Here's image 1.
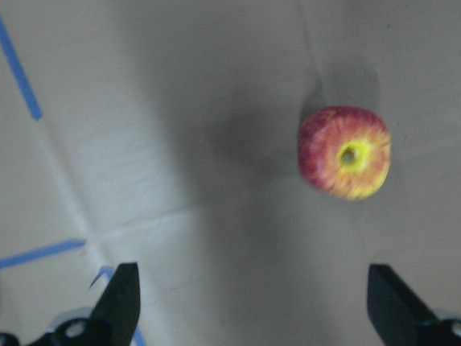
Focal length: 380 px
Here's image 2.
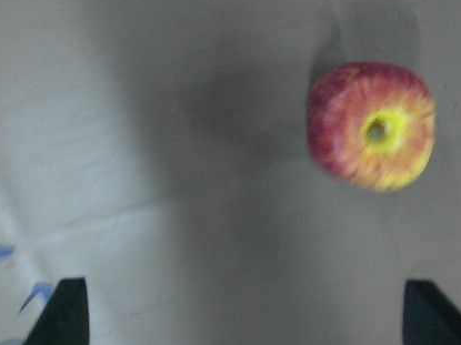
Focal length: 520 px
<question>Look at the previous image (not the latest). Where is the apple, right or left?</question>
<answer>right</answer>
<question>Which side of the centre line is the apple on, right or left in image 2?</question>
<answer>right</answer>
